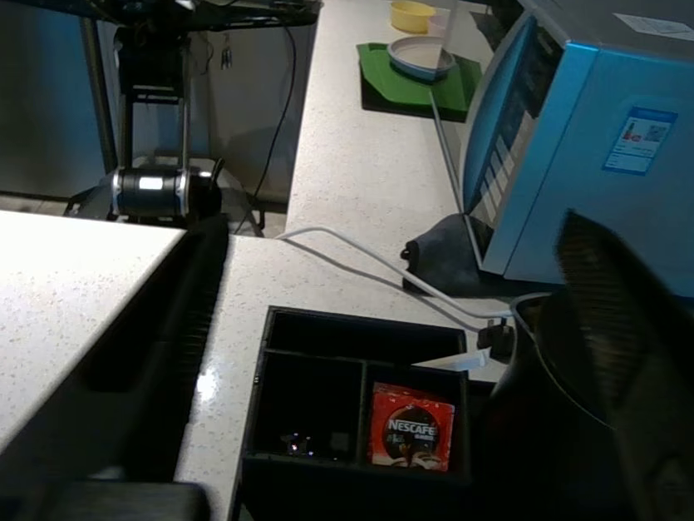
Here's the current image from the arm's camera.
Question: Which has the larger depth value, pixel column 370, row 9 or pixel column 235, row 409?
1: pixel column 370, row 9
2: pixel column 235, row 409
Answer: 1

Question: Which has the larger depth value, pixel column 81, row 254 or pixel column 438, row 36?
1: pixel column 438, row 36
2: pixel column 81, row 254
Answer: 1

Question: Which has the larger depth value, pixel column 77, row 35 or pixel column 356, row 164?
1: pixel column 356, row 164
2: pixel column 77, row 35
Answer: 2

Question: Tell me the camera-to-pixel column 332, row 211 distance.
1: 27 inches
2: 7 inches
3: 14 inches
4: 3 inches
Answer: 1

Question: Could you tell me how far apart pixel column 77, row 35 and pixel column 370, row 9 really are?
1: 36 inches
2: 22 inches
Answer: 1

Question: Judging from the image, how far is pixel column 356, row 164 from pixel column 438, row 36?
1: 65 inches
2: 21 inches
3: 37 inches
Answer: 2

